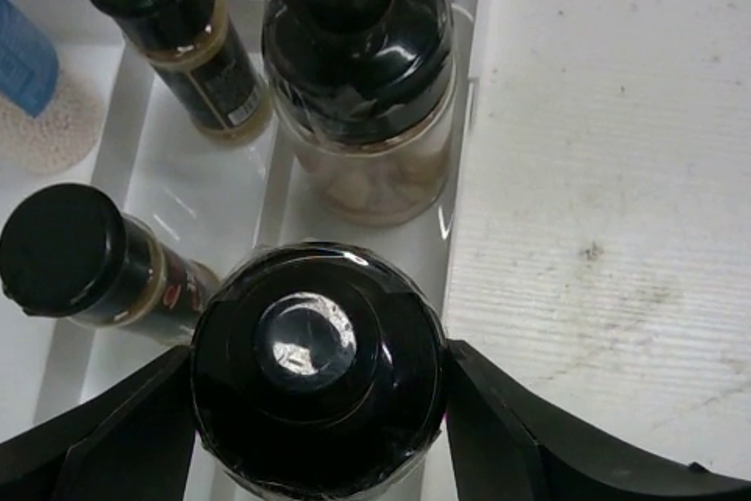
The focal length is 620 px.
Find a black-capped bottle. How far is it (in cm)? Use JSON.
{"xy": [313, 308], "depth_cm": 11.9}
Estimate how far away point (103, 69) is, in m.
0.318
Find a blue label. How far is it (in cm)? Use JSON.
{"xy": [10, 49], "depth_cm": 24.0}
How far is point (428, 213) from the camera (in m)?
0.276
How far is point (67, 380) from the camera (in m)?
0.278
